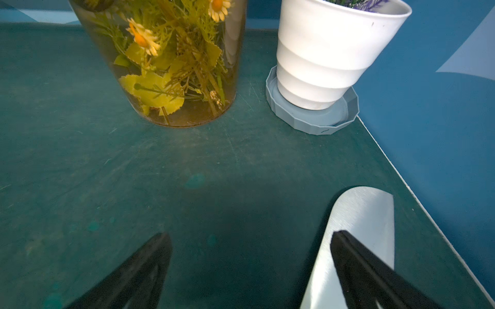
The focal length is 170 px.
### Is the grey saucer near [343, 117] located at the right of the gripper, in this picture? (yes/no)
Yes

### Is the blade near [359, 214] located at the right of the gripper, in this picture? (yes/no)
Yes

### distance camera the grey saucer near [343, 117]
26.0 centimeters

### How far must you still advance to be level with the blade near [359, 214]?
7.8 centimeters

### The grey saucer near [343, 117]: how far above or below the gripper axis, as the wrist camera sees it?
1.4 centimeters up

